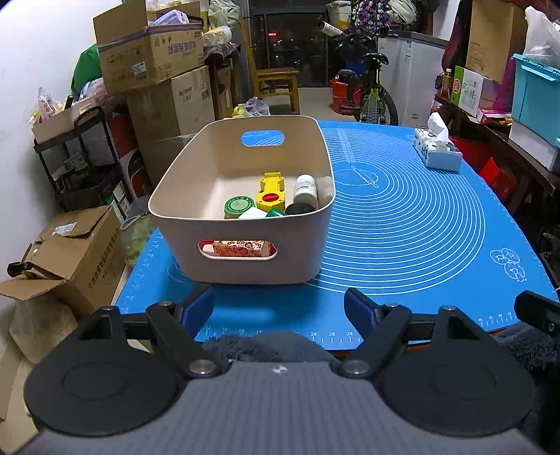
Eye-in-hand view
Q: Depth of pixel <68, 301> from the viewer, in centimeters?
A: 65.6 centimeters
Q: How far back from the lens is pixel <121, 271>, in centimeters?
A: 89.3 centimeters
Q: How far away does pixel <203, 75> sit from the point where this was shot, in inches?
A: 41.7 inches
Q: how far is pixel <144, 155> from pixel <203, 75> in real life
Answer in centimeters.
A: 47.6 centimeters
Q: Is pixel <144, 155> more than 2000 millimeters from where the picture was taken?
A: no
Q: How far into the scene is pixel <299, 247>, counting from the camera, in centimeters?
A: 25.5 centimeters
